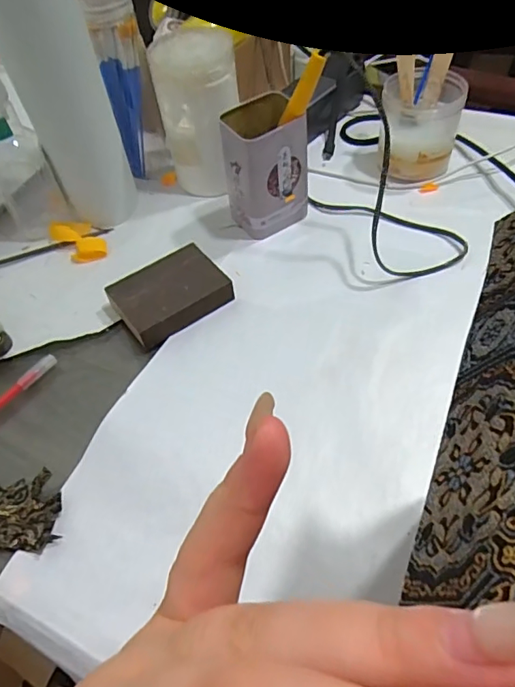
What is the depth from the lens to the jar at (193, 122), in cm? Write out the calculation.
Edges: (187, 28), (205, 197)
Real size across the line of sight: about 18.2 cm
Apparent size = sqrt((205 - 187)^2 + (197 - 28)^2) = 170 px
Focal length: about 510 px
Depth = focal length * real size / apparent size = 510 * 18.2 / 170 = 54.6 cm
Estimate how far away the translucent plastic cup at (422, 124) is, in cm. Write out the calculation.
Edges: (397, 73), (398, 181)
Real size across the line of sight: about 11.7 cm
Apparent size = sqrt((398 - 397)^2 + (181 - 73)^2) = 108 px
Depth = focal length * real size / apparent size = 510 * 11.7 / 108 = 55.2 cm
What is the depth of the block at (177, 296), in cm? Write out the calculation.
Edges: (123, 323), (216, 265)
Real size across the line of sight: about 10.2 cm
Apparent size = sqrt((216 - 123)^2 + (323 - 265)^2) = 110 px
Depth = focal length * real size / apparent size = 510 * 10.2 / 110 = 47.3 cm
